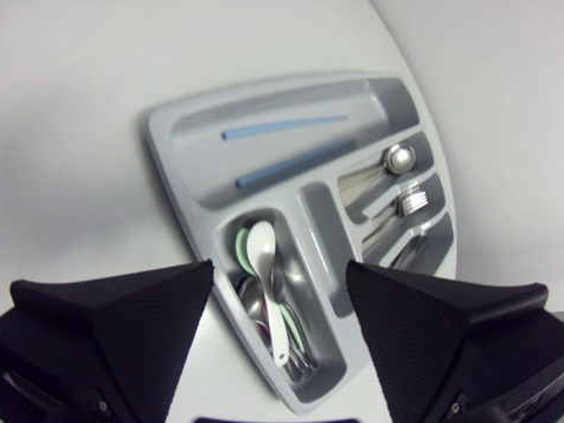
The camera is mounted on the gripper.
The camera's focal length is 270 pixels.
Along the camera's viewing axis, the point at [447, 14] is 38cm out.
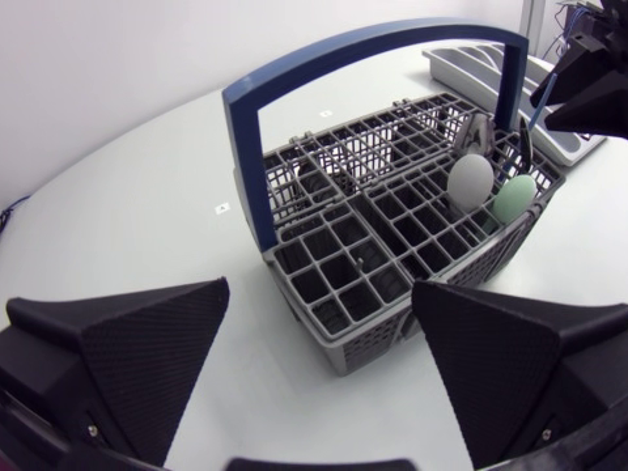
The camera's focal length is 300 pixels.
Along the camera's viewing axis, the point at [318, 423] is 20cm out.
